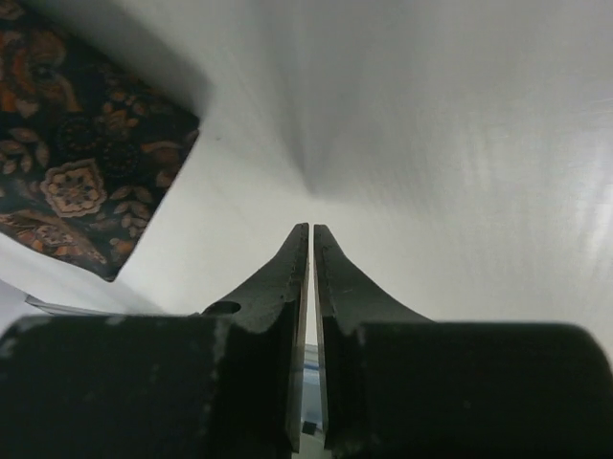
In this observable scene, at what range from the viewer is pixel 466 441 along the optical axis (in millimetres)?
36

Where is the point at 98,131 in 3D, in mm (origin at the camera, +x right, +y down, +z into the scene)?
(-67, -35, 121)

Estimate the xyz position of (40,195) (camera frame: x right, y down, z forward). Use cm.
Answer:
(-8.4, -1.4, 11.9)

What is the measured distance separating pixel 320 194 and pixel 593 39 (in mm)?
99

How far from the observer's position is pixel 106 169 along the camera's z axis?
4.83 inches

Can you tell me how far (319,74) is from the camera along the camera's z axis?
123 millimetres

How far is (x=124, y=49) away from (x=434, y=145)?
4.53 inches

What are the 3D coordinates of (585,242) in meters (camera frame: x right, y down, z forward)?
(0.105, 0.000, 0.143)

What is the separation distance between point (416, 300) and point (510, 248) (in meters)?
0.057

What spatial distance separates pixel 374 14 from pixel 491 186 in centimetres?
7.2

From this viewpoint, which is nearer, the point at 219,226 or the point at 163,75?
the point at 163,75

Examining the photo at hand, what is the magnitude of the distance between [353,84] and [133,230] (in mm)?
88

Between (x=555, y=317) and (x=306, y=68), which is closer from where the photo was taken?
(x=306, y=68)

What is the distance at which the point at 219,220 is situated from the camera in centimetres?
19.1

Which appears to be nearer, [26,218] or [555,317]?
[26,218]

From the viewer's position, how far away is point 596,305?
165 mm

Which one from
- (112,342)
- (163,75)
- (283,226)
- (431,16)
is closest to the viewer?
(112,342)

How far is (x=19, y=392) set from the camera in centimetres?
3.9

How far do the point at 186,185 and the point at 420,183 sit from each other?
0.346 feet

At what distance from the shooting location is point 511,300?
17.7 cm

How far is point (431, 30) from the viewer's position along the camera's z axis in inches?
4.14

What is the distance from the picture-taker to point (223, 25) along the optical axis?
119 millimetres

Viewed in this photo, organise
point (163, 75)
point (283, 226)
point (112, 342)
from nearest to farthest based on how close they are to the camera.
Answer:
point (112, 342) < point (163, 75) < point (283, 226)
